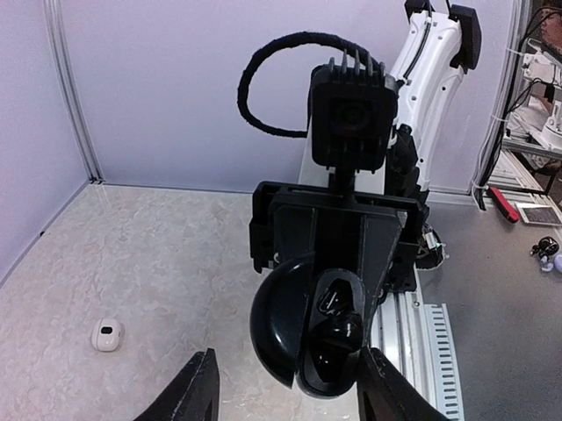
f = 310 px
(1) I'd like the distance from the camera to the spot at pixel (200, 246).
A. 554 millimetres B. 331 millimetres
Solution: A
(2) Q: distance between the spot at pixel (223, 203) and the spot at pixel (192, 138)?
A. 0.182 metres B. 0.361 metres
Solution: A
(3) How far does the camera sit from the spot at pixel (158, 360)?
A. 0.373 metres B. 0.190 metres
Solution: A
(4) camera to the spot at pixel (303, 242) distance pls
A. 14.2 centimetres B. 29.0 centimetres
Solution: A
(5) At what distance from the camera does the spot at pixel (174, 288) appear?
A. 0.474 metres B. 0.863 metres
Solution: A
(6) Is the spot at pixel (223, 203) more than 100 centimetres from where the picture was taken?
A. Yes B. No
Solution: B
